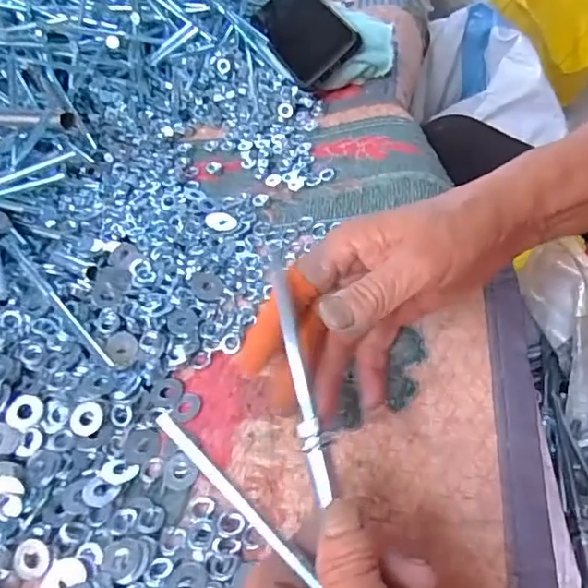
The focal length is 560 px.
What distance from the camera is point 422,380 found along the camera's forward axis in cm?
34.1

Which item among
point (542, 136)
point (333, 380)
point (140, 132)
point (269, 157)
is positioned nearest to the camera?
point (333, 380)

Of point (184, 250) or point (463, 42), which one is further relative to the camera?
point (463, 42)

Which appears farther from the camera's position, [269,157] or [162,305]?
[269,157]

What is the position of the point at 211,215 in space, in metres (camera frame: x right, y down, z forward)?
(-0.062, -0.063, 0.448)

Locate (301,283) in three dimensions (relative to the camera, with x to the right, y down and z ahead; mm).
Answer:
(5, -6, 290)

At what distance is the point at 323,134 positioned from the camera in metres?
0.499

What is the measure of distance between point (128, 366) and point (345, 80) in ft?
1.116

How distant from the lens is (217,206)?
0.462m

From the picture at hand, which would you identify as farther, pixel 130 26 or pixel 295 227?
pixel 130 26

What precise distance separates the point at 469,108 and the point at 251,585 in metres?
0.759

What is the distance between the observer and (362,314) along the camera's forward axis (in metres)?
0.261

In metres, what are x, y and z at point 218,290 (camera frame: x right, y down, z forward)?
(-0.050, -0.005, 0.401)

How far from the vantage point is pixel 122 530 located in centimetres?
31.4

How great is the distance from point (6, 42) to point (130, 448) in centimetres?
44.9

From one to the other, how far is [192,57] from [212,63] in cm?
2.1

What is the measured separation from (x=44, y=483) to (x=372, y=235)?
8.66 inches

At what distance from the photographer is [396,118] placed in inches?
18.91

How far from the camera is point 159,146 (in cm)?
52.4

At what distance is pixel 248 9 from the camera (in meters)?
0.621

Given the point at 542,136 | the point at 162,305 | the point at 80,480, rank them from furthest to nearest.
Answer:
1. the point at 542,136
2. the point at 162,305
3. the point at 80,480

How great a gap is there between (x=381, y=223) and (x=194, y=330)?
0.529 feet

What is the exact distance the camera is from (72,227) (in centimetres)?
44.3
